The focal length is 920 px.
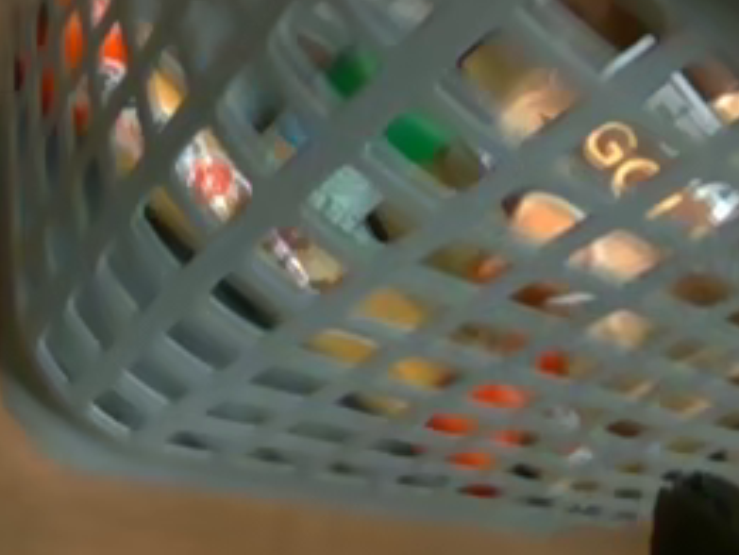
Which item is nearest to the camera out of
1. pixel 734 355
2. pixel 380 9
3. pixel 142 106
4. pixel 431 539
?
pixel 380 9

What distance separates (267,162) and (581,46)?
0.073 metres

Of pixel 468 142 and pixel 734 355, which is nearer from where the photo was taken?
pixel 468 142

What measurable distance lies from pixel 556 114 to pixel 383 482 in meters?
0.205

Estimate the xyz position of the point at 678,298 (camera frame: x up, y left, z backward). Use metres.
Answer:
(-0.005, -0.081, -0.266)

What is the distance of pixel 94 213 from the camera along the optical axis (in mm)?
262

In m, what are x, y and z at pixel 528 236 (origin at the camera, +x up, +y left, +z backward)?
(0.010, -0.037, -0.230)

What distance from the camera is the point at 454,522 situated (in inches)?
17.89

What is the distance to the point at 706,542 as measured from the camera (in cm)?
9.3

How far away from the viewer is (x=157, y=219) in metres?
0.243

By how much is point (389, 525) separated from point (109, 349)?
0.659 feet

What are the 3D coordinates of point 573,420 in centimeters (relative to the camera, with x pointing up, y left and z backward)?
(-4.9, -6.9, -34.4)

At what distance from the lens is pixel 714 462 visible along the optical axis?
0.412 meters

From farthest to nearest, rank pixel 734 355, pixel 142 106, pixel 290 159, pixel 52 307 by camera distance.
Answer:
pixel 734 355
pixel 52 307
pixel 142 106
pixel 290 159

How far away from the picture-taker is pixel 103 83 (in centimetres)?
26.8

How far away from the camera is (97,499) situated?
1.046 ft

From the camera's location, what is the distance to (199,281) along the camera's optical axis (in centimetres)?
23.8

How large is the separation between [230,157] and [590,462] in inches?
9.22

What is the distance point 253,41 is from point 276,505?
0.227 m

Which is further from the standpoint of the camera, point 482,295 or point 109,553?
point 109,553

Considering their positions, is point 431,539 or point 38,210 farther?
point 431,539

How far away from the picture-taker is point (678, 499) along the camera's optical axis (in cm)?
9.9

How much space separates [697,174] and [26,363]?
8.42 inches
